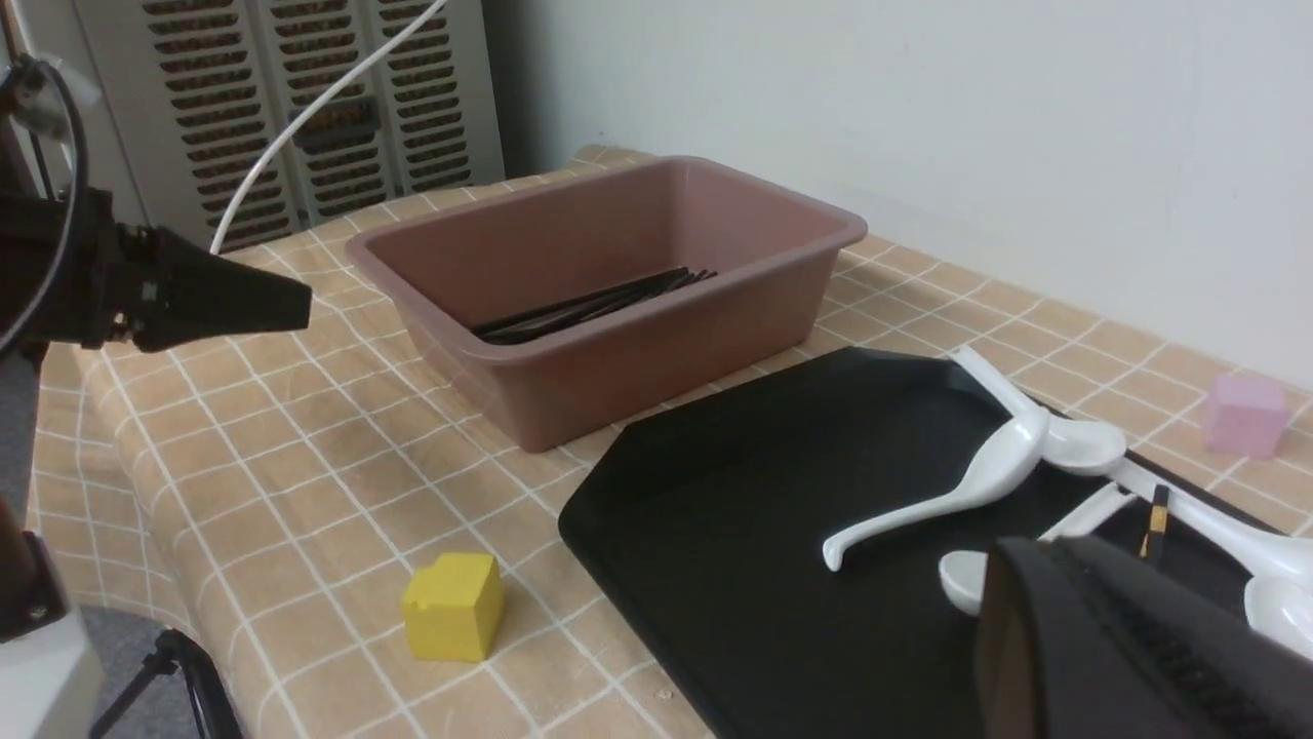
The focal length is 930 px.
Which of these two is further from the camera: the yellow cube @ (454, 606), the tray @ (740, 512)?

The tray.

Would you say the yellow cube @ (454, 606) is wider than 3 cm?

Yep.

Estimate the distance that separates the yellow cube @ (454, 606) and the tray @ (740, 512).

~170 mm.

